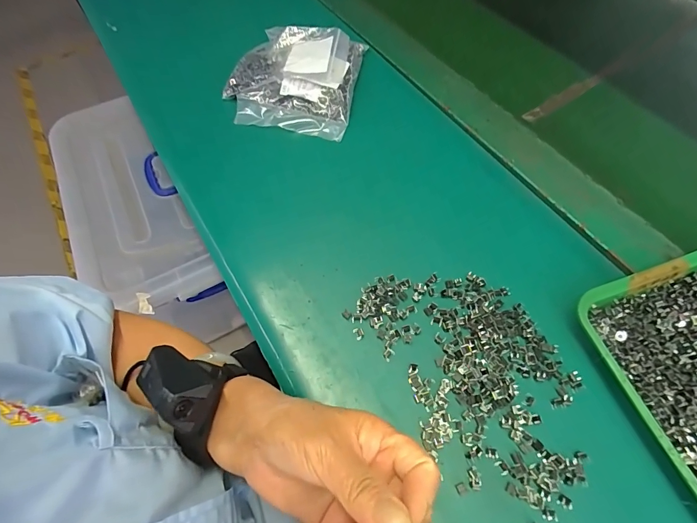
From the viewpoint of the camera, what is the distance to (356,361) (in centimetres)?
29.6

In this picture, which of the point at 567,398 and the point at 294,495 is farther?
the point at 567,398

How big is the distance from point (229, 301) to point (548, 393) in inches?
26.22

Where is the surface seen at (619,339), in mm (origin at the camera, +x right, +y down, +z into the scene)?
(208, 60, 284)

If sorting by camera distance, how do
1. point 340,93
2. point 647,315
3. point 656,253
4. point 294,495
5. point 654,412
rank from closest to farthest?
point 294,495 < point 654,412 < point 647,315 < point 656,253 < point 340,93

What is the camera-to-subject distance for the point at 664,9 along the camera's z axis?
1.664 ft

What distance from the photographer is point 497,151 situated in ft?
1.30

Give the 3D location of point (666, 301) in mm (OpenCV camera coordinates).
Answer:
(250, 31, 291)

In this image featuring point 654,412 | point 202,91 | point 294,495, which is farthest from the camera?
point 202,91

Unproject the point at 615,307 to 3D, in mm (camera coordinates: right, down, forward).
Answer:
(215, 37, 297)

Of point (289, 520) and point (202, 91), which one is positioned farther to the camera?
point (202, 91)

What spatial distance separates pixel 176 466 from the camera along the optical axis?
24.4 centimetres

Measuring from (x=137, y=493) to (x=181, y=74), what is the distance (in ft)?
2.92

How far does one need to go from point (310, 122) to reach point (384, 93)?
101 millimetres

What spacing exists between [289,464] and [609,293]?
0.27 metres

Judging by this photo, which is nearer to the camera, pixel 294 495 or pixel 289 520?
pixel 294 495

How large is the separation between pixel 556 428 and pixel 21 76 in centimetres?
257.9

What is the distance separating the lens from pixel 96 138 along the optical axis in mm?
881

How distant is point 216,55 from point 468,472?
957 mm

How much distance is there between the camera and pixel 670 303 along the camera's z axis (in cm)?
28.8

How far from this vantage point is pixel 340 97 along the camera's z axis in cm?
42.6

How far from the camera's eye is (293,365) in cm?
29.6

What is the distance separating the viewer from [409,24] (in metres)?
0.81
